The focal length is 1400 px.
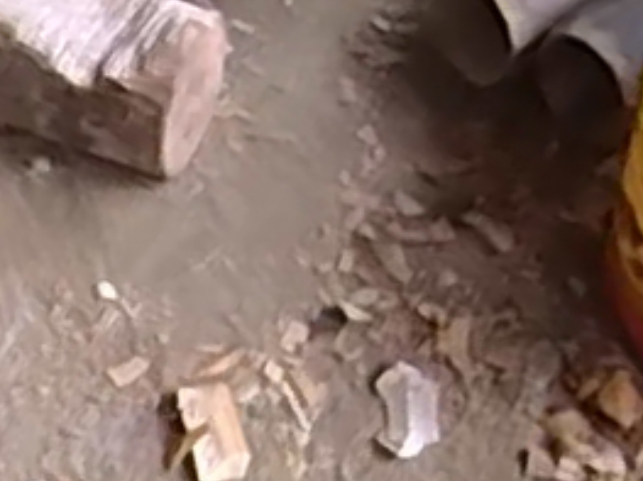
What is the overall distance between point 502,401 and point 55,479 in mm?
163

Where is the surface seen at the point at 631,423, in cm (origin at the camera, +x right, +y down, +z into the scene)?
(11.1, 6.6, 50.7)

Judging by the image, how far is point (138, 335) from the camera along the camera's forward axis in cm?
53.0

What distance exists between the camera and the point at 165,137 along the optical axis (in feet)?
1.79

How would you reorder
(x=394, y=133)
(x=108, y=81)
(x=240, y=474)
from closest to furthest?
(x=240, y=474)
(x=108, y=81)
(x=394, y=133)

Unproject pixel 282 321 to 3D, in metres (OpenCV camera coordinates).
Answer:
(-0.015, 0.030, 0.531)

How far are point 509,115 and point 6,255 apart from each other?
0.714ft

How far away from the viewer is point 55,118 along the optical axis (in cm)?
55.6

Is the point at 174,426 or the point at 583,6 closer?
the point at 174,426

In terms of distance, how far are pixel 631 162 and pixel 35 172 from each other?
0.24m

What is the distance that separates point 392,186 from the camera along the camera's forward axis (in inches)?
22.72

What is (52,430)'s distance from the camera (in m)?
0.50

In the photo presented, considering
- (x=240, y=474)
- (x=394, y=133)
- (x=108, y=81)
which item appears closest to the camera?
(x=240, y=474)

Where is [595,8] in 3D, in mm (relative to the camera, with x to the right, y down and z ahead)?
(110, -93, 561)

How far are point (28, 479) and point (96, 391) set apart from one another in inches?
1.62

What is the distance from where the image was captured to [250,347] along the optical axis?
0.52 meters

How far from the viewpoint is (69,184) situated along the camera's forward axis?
57.5 cm

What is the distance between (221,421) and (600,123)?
7.84 inches

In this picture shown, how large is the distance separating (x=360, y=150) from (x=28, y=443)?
0.18 m

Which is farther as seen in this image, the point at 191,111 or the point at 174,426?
the point at 191,111

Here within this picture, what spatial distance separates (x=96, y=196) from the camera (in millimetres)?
572

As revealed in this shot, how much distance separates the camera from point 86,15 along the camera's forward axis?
556mm
